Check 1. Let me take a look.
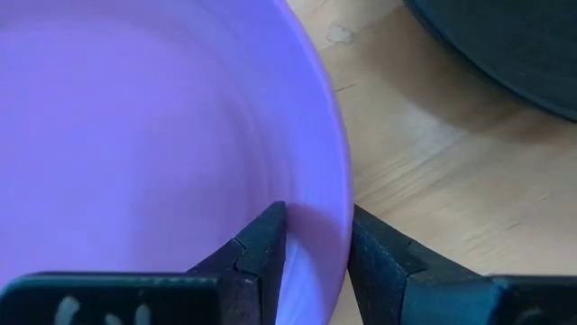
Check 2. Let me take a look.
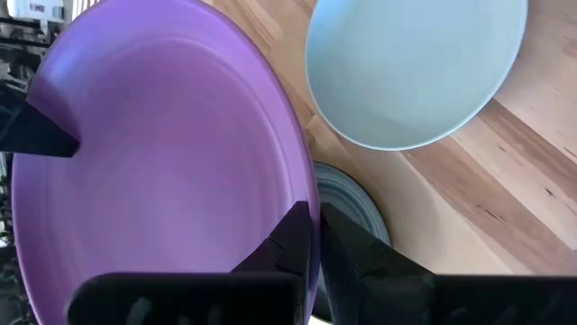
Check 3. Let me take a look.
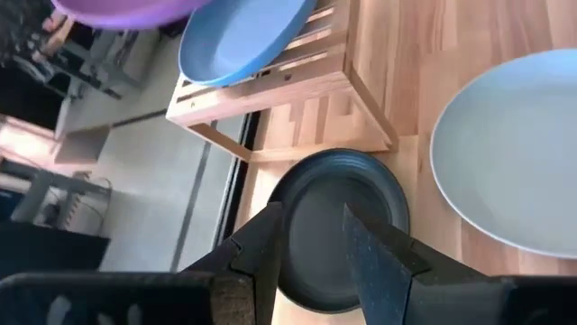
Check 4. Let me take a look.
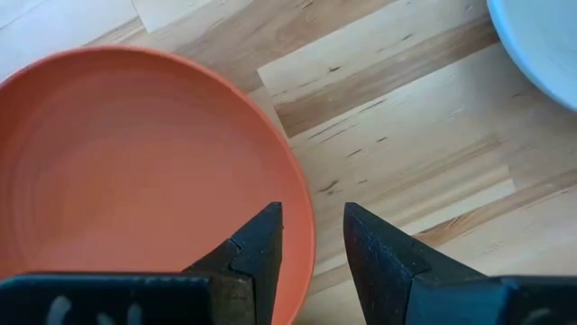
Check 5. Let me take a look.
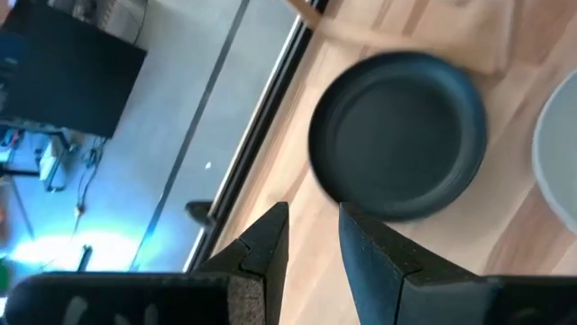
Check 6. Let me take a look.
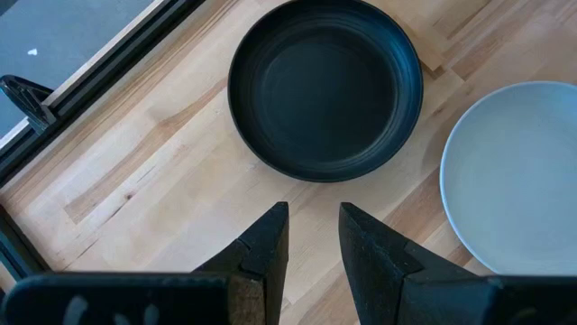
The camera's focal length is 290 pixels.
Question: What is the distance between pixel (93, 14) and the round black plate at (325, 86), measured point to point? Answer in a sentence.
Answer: I get 144.8 cm.

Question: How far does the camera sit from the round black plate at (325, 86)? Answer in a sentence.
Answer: That's 31.6 cm.

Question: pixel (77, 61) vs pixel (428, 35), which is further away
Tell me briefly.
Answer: pixel (77, 61)

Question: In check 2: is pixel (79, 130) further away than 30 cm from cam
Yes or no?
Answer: no

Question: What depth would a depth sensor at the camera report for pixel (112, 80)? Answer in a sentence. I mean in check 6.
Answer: It's about 33.2 cm away.

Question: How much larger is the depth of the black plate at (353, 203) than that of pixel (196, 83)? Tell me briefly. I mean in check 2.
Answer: Looks like 19.3 cm.

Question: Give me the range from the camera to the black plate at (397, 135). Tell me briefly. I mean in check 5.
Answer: 33.9 cm or so.

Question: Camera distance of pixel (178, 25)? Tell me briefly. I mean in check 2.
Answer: Around 12.9 cm.

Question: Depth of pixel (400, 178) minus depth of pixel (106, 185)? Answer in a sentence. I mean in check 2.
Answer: It's 12.8 cm deeper.

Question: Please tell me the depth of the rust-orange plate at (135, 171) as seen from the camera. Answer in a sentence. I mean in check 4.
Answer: I'd estimate 17.9 cm.

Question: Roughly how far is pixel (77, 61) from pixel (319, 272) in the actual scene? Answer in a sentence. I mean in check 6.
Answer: They're about 146.5 cm apart.

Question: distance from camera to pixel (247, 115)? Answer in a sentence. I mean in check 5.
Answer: It's roughly 165.6 cm from the lens.

